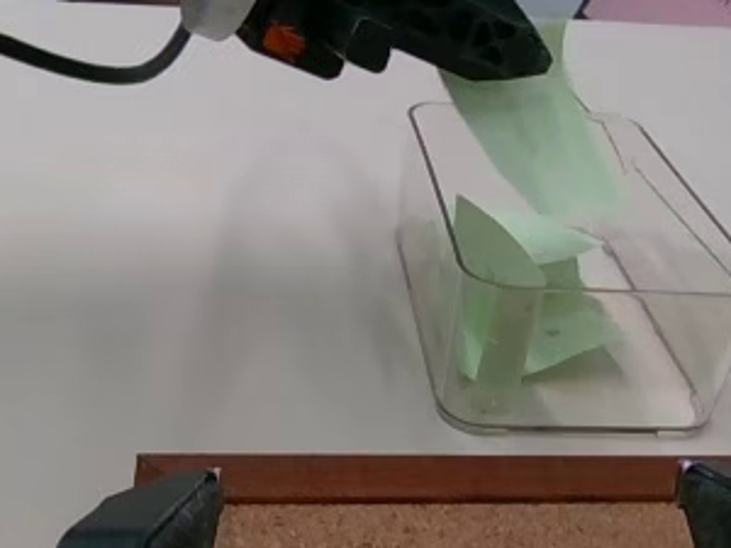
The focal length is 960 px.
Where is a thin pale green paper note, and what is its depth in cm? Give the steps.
Pixel: (532, 127)
Edges: (487, 155), (588, 117)
Size in pixels = √((588 − 487)² + (155 − 117)²) = 108 px
True size ≈ 4.1 cm
Depth = focal length × true size / size in pixels = 960 × 4.1 / 108 = 36.4 cm
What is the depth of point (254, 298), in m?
0.375
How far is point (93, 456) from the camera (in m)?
0.296
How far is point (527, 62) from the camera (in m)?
0.336
